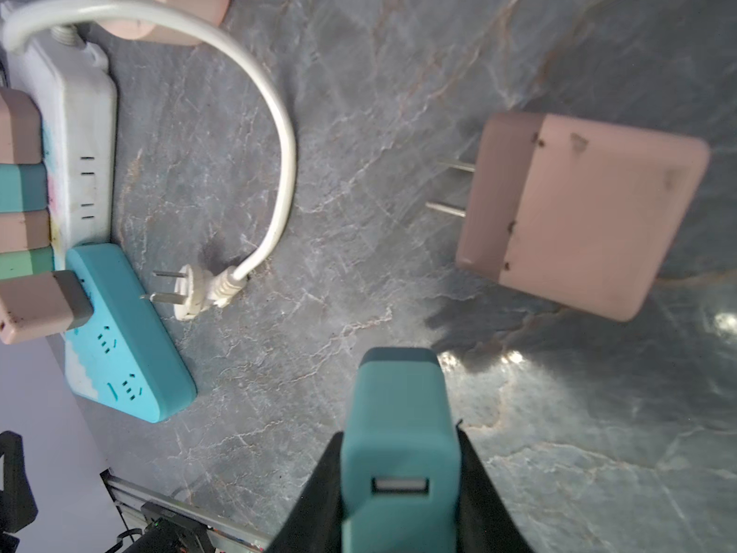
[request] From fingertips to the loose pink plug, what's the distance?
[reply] 3.2 in
